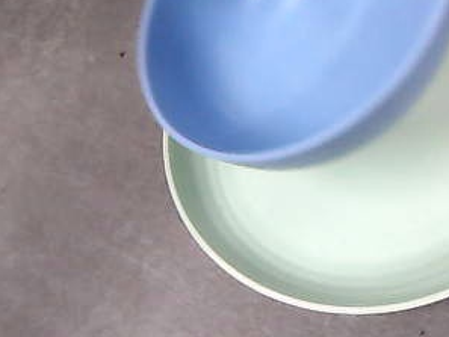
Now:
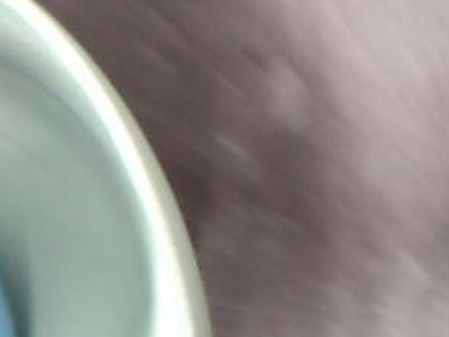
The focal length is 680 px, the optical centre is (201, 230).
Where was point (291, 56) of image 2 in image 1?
out of view
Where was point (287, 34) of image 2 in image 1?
out of view
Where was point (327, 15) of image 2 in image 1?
out of view
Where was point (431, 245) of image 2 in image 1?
out of view
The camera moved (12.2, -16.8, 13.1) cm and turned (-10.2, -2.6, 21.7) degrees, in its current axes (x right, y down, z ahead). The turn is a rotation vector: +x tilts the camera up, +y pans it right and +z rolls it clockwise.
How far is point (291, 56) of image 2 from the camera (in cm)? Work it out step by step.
In image 1: out of view, so can't triangulate
Depth ≈ 16.6 cm
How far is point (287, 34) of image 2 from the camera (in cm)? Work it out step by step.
In image 1: out of view, so can't triangulate
Depth ≈ 16.6 cm
